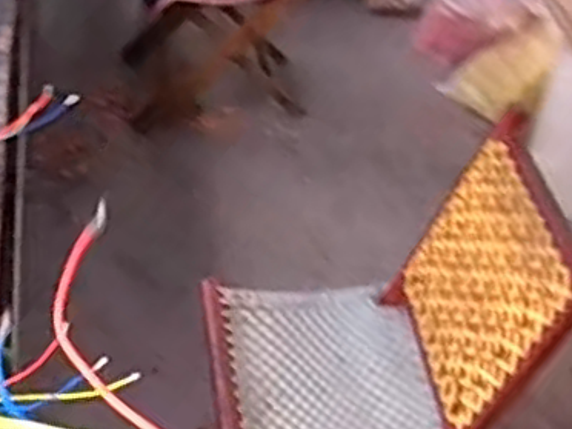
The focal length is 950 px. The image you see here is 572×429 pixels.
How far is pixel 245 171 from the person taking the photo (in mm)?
2121

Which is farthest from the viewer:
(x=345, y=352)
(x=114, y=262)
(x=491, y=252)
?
(x=114, y=262)

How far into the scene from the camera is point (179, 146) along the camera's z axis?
2.203 metres

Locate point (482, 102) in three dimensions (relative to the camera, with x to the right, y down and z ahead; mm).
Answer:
(459, -266, 2260)

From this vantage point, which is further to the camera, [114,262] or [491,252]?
[114,262]

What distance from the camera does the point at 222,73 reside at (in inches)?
89.62

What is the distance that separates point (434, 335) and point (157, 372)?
2.043 feet

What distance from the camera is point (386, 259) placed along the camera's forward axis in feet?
6.649

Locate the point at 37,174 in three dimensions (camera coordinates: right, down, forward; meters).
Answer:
(-0.529, -0.086, 1.992)

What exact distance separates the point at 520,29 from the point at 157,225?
981 mm

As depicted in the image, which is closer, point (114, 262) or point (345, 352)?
point (345, 352)

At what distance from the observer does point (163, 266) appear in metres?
1.868

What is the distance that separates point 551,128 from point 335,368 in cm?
88.8

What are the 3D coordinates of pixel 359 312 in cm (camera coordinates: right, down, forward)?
(9.9, 13.5, 132.8)

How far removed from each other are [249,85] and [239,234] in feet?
1.349

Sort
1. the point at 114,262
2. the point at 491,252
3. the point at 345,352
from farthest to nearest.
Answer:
the point at 114,262 > the point at 345,352 > the point at 491,252

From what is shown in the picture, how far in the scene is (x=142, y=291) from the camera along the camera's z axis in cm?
180.3

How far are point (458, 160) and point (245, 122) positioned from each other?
495 mm

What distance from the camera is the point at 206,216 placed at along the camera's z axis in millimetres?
2046

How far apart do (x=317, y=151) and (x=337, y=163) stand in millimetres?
55

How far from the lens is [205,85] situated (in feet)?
7.542

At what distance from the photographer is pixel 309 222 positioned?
79.58 inches
